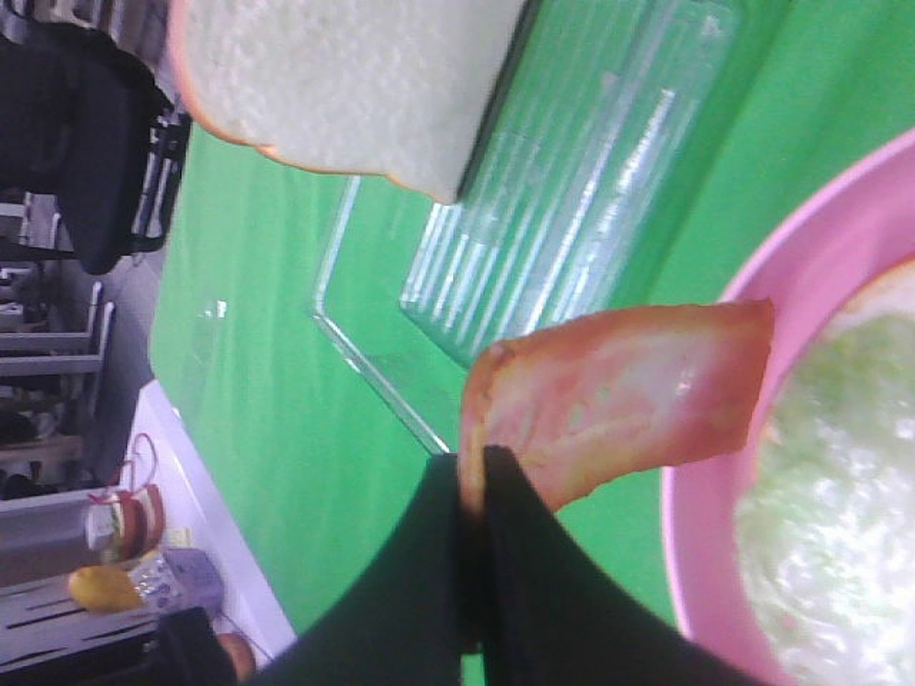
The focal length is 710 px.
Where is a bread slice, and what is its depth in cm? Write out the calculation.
Location: (353, 86)
Edge pixels: (185, 101), (488, 101)
Apparent span = 488 − 185 = 303 px
Real span ≈ 12.4 cm
Distance from the camera = focal length × real span ÷ apparent span = 710 × 12.4 ÷ 303 = 29.1 cm
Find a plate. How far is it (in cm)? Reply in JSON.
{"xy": [852, 229], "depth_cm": 18.8}
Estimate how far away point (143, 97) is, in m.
1.601
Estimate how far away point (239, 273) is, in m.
0.515
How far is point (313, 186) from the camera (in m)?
0.439
